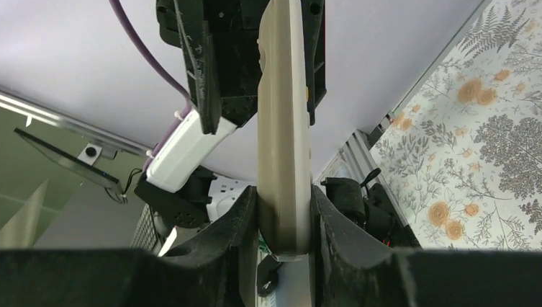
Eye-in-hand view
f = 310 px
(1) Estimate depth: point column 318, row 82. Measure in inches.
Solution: It's roughly 9.7in from the lens.
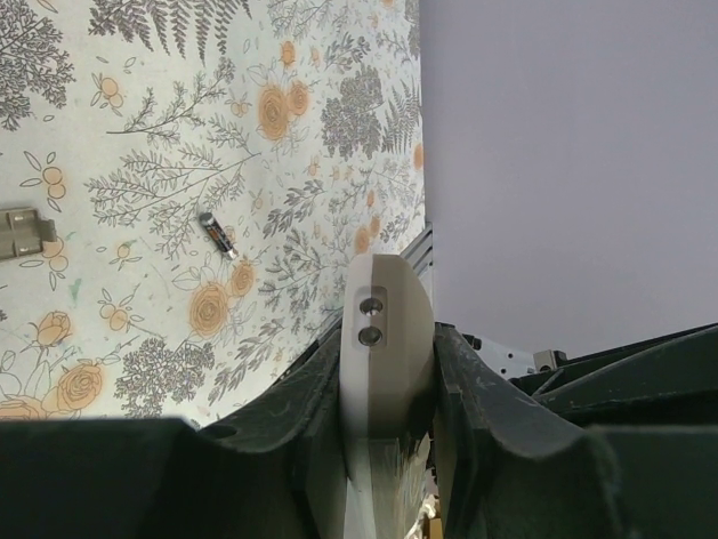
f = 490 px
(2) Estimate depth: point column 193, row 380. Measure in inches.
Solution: It's roughly 14.8in from the lens.
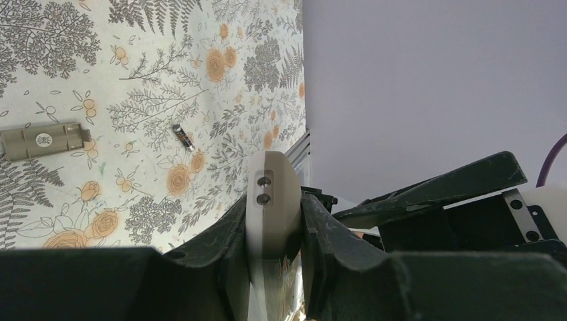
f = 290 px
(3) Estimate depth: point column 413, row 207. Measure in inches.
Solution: It's roughly 7.3in from the lens.
